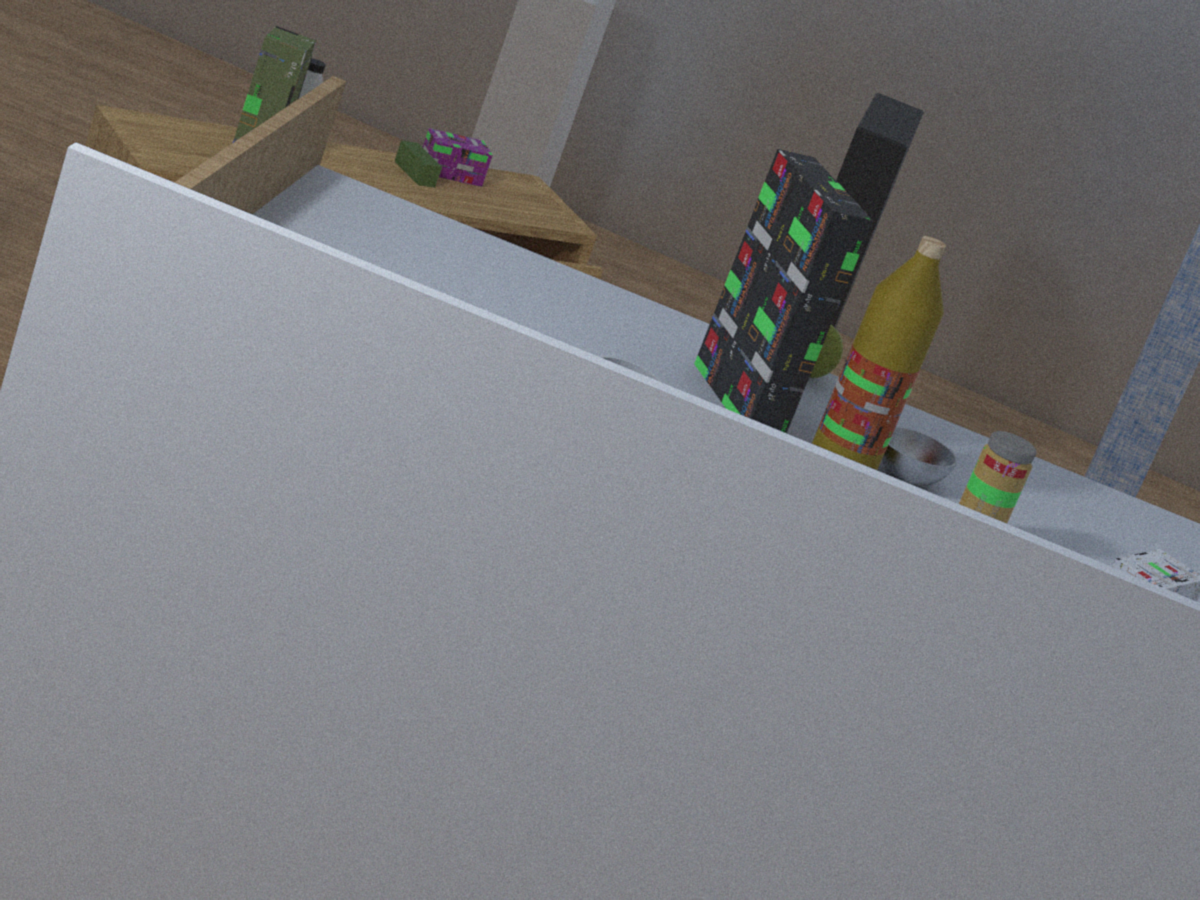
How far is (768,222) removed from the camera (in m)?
3.39

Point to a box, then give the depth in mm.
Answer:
[782, 291], 3328 mm

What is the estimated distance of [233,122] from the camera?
6.50 metres

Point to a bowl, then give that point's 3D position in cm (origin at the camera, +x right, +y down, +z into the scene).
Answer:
(917,458), at (40.3, 1.1, 344.5)

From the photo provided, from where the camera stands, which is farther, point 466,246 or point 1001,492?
point 466,246

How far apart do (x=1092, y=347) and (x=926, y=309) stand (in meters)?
3.29

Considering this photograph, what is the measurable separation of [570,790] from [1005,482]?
2.458 ft

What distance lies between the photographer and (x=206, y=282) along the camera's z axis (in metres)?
2.71

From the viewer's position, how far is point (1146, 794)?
2677mm

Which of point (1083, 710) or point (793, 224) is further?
point (793, 224)

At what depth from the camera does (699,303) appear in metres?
6.47

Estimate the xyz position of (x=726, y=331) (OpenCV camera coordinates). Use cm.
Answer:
(16.1, -15.1, 345.0)

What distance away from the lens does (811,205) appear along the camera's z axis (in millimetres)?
3295

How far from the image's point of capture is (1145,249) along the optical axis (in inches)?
249.74

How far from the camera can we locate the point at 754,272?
3.40 meters

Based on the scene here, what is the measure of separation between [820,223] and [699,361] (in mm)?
318

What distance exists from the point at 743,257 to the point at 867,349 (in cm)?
24.5

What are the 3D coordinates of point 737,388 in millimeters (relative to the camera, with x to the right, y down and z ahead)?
(172, -77, 3396)

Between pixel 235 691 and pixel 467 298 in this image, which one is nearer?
pixel 235 691
